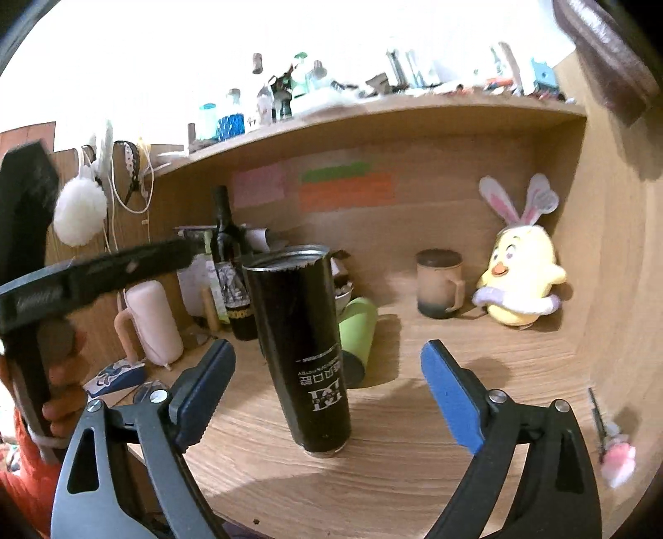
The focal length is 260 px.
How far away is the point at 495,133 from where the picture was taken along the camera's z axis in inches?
13.59

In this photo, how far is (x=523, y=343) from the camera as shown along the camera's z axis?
316 mm

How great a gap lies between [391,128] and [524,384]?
417mm

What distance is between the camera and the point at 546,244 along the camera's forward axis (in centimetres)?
29.6

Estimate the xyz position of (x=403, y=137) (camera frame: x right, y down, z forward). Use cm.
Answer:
(14.2, -25.5, 40.9)

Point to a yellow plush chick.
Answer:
(520,282)

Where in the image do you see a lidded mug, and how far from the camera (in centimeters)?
(439, 284), 42.1 centimeters

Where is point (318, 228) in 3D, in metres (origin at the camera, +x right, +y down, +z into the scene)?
(-0.019, -0.104, 0.559)

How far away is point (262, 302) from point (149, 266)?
0.08m

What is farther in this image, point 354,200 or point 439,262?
point 354,200

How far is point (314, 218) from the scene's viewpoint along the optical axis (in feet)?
1.82

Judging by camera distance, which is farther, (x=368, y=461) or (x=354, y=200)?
(x=354, y=200)

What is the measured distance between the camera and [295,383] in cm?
17.8

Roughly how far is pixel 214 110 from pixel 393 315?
0.57 metres

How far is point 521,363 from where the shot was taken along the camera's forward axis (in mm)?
278

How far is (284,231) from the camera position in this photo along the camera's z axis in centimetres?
58.6

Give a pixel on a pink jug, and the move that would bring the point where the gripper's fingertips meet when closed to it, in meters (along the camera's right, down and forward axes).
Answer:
[151,319], offset (-0.306, 0.041, 0.235)

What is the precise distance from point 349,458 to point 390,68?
0.60 meters

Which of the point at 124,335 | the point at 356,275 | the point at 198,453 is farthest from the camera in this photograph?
the point at 356,275

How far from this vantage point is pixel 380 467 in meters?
0.20
